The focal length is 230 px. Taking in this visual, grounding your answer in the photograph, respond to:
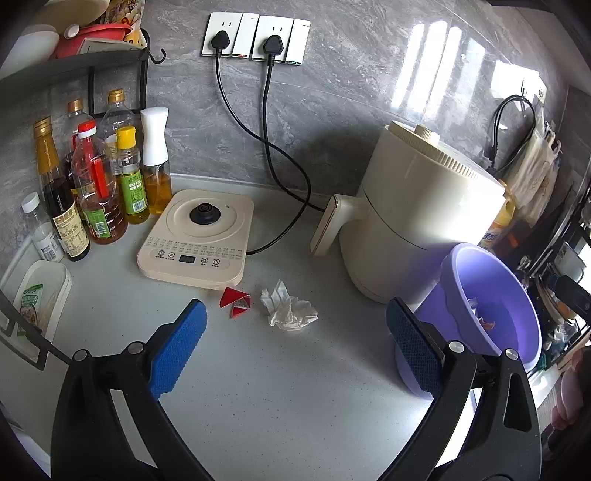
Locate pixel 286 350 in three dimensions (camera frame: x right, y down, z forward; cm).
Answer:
(-1.1, 14.5, 26.7)

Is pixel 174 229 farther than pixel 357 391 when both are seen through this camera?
Yes

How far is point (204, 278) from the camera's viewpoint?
29.0 centimetres

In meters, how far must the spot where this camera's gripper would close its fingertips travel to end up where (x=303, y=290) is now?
0.223

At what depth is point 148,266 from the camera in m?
0.278

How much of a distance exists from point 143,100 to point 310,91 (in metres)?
0.315

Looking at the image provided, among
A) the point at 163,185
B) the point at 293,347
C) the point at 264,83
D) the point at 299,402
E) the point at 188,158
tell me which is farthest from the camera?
the point at 188,158

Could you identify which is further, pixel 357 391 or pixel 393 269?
pixel 393 269

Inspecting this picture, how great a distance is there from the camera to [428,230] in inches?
9.76

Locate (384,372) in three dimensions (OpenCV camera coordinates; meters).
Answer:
(0.125, 0.188, 0.260)

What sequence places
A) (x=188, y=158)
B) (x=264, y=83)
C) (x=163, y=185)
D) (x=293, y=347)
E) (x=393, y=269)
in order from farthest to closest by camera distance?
(x=188, y=158) → (x=163, y=185) → (x=264, y=83) → (x=393, y=269) → (x=293, y=347)

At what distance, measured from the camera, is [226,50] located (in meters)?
0.273

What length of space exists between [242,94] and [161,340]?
0.399m

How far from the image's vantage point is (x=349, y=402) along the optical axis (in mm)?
222

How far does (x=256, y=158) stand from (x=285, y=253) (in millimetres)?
194

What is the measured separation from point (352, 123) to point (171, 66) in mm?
361

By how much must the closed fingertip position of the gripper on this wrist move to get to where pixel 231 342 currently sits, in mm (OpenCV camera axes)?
(-80, 98, 128)

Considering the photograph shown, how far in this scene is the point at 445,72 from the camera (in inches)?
11.37

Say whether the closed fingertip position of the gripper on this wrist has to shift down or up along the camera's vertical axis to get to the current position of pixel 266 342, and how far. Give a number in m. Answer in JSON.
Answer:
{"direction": "down", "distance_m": 0.101}

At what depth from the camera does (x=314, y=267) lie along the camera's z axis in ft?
1.276

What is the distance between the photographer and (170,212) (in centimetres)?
37.2

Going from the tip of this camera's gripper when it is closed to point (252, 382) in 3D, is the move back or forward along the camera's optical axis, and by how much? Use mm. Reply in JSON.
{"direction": "forward", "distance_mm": 95}

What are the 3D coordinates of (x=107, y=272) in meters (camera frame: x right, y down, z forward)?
(-0.305, 0.057, 0.274)

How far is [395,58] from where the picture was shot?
28.8cm

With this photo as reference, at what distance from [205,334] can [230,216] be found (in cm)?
21.8

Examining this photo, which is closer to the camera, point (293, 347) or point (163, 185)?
point (293, 347)

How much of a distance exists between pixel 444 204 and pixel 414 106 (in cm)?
26.0
